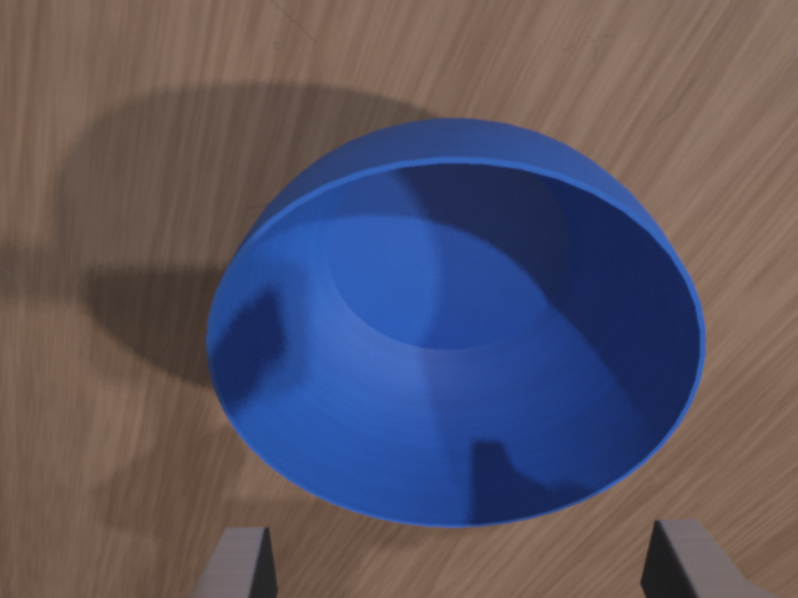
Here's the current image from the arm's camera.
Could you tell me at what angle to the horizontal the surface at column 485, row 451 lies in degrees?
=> 76 deg
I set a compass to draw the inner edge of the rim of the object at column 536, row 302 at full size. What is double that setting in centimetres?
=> 10.4 cm
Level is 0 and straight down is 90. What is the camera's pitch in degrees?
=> 54 deg
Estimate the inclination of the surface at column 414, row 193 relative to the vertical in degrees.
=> 90 deg
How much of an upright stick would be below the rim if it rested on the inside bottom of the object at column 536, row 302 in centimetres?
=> 5.1 cm
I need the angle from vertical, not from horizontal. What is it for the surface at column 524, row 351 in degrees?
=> 41 deg
